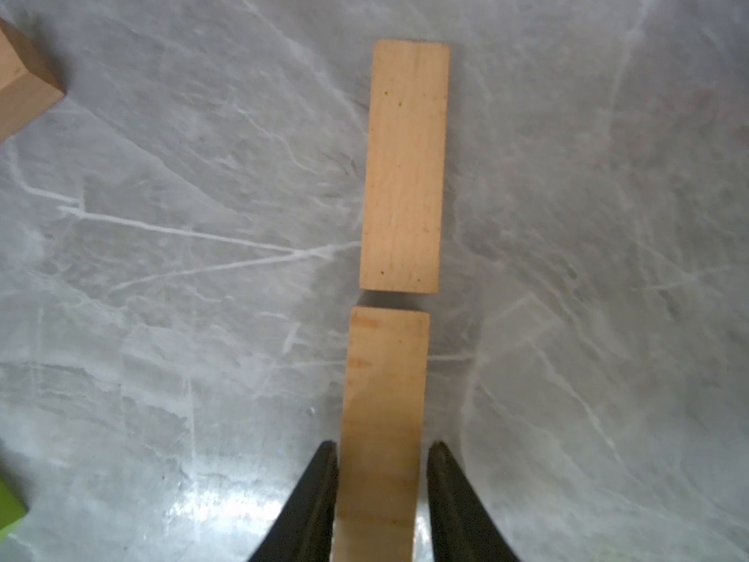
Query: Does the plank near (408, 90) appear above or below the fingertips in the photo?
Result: above
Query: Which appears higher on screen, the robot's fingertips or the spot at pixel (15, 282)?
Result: the spot at pixel (15, 282)
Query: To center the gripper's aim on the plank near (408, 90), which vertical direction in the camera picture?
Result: up
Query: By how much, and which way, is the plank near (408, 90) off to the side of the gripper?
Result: 0.008 metres right
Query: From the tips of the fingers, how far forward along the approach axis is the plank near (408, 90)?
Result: 0.053 metres
